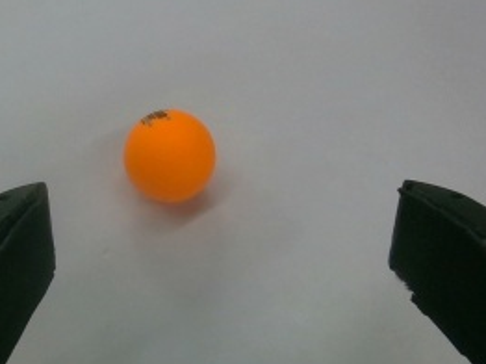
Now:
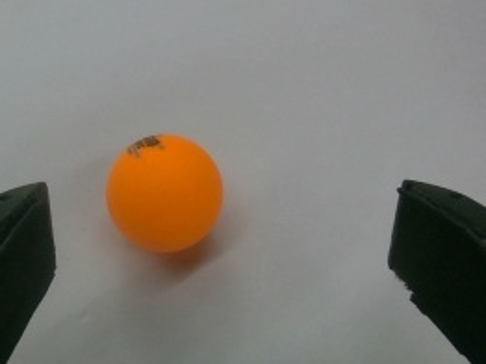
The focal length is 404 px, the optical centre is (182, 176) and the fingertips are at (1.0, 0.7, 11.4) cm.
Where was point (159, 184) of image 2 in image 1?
[167, 147]
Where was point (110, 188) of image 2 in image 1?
[126, 151]
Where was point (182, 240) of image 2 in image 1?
[182, 193]
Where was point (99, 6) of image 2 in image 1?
[107, 2]
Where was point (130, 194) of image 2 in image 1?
[142, 156]
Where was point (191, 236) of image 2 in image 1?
[190, 191]
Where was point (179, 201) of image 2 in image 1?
[182, 160]
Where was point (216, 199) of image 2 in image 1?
[210, 163]
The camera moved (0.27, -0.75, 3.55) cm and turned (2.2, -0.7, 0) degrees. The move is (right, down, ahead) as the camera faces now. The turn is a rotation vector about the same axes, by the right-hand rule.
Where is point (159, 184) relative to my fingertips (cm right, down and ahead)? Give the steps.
Same point in image 1: (167, 147)
Lens distortion: small
Without the rotation = (167, 147) rotated by (-2.2, 0.7, 0) degrees = (172, 163)
Parallax in y = 163 - 184 = -21 px
Pixels from centre = 163 - 176 = -13 px
Depth = (focal length * move down - pixels from centre * move ahead) / parallax = (404 * (-0.75) - (-13) * 3.55) / (-21) = (-303 - (-46.15)) / (-21) = -256.85 / (-21) = 12.2 cm
Right of the camera = (x - centre x) * depth / focal length = (159 - 182) * 12.2 / 404 = -0.7 cm
Down from the camera = (y - centre y) * depth / focal length = (184 - 176) * 12.2 / 404 = 0.2 cm
Offset = (right, down, depth) - fingertips = (-0.7, 0.2, 12.2) - (1.0, 0.7, 11.4) = (-1.7, -0.5, 0.8) cm
If I closed now, would that point be between the fingertips? maybe
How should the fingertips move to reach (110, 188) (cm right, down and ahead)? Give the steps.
Same point in image 1: (126, 151)
Lens distortion: small
Without the rotation = (126, 151) rotated by (-2.2, 0.7, 0) degrees = (131, 167)
Parallax in x = 131 - 110 = 21 px
Pixels from centre = 131 - 182 = -51 px
Depth = (focal length * move right - pixels from centre * move ahead) / parallax = (404 * 0.27 - (-51) * 3.55) / 21 = (109.08 - (-181.05)) / 21 = 290.13 / 21 = 13.8 cm
Right of the camera = (x - centre x) * depth / focal length = (110 - 182) * 13.8 / 404 = -2.5 cm
Down from the camera = (y - centre y) * depth / focal length = (188 - 176) * 13.8 / 404 = 0.4 cm
Offset = (right, down, depth) - fingertips = (-2.5, 0.4, 13.8) - (1.0, 0.7, 11.4) = (-3.5, -0.3, 2.4) cm
If I closed now, would that point be between the fingertips? no
